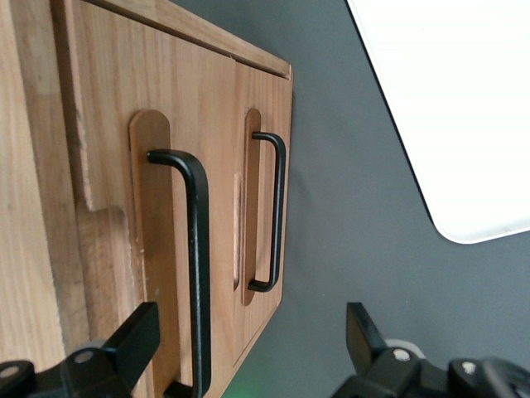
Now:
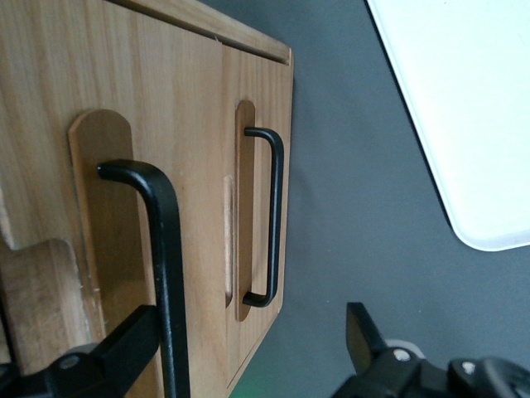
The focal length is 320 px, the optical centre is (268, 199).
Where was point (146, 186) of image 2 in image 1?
[186, 167]
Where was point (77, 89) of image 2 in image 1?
[135, 94]
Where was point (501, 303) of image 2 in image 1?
[478, 292]
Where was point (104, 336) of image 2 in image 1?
[144, 291]
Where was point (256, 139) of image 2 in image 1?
[261, 142]
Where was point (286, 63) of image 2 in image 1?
[286, 78]
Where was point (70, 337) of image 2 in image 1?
[118, 290]
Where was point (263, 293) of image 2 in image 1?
[266, 280]
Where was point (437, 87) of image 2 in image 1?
[418, 100]
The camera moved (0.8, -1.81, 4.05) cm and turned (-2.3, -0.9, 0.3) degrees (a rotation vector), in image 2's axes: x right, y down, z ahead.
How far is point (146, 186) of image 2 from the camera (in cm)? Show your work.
In image 1: (186, 167)
Lens distortion: small
Without the rotation = (186, 167) rotated by (2.3, 0.9, -0.3) degrees = (191, 155)
Disparity in x = 191 − 146 = 45 px
Pixels from centre = 191 − 268 = -77 px
Depth = (focal length × move right − pixels from centre × move ahead) ÷ disparity = (320 × 0.8 − (-77) × 4.05) ÷ 45 = (256 − (-311.85)) ÷ 45 = 567.85 ÷ 45 = 12.6 cm
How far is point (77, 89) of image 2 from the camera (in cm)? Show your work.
In image 1: (135, 94)
Lens distortion: small
Without the rotation = (135, 94) rotated by (2.3, 0.9, -0.3) degrees = (138, 81)
Disparity in x = 138 − 77 = 61 px
Pixels from centre = 138 − 268 = -130 px
Depth = (focal length × move right − pixels from centre × move ahead) ÷ disparity = (320 × 0.8 − (-130) × 4.05) ÷ 61 = (256 − (-526.5)) ÷ 61 = 782.5 ÷ 61 = 12.8 cm
